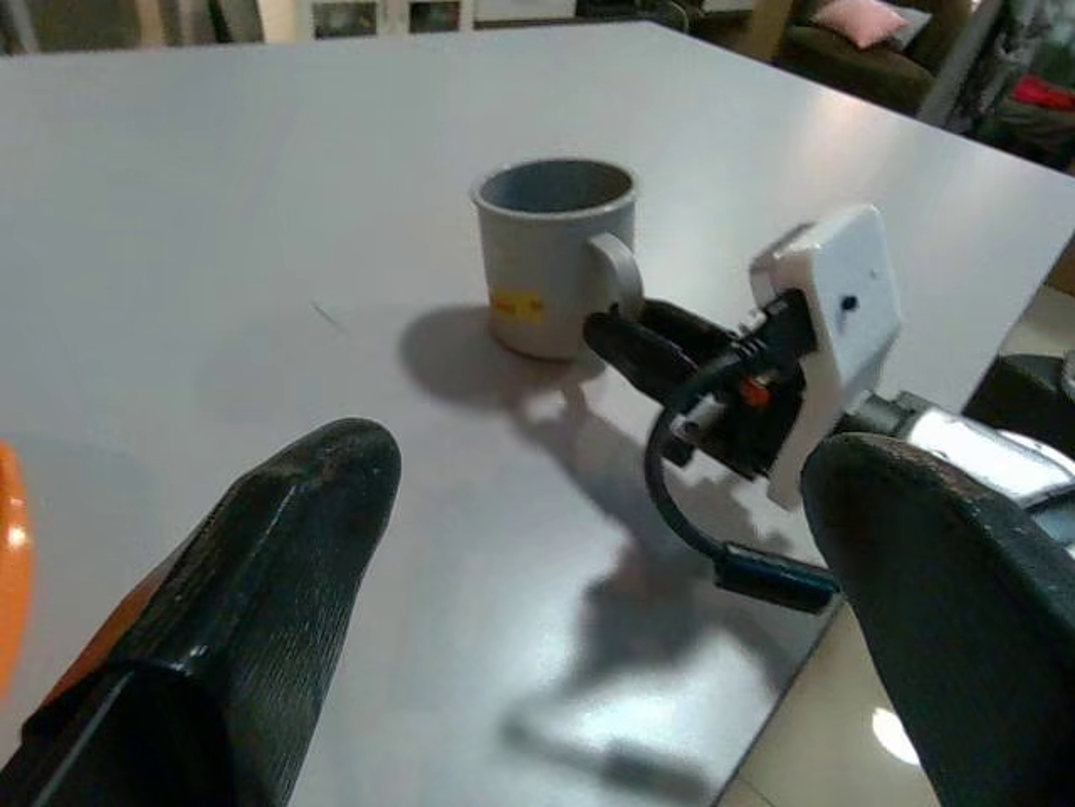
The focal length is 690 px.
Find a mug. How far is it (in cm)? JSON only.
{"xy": [551, 254], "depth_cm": 30.9}
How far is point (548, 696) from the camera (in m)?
0.22
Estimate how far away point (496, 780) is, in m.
0.20
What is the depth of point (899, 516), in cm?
8.2
